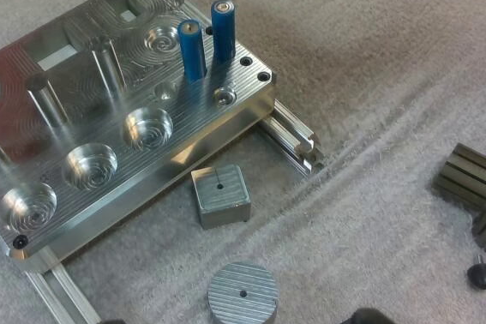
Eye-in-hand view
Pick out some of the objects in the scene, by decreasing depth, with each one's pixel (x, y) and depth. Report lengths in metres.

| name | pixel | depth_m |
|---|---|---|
| square metal block | [222, 194] | 0.406 |
| dark grey grooved block | [462, 179] | 0.405 |
| round metal cylinder | [102, 49] | 0.390 |
| blue battery | [189, 31] | 0.388 |
| round metal cylinder | [39, 86] | 0.376 |

